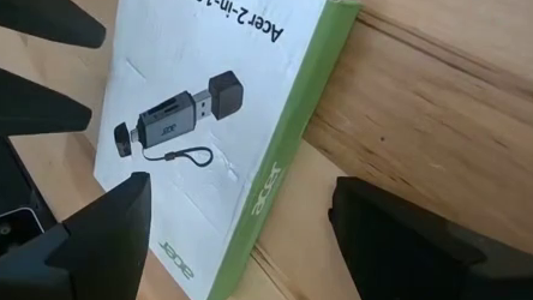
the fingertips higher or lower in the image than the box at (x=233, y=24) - Lower.
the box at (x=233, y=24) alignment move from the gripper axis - Left by 0 centimeters, up by 4 centimeters.
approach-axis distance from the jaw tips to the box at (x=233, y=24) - 1 centimeter.
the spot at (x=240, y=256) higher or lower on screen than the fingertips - Lower.
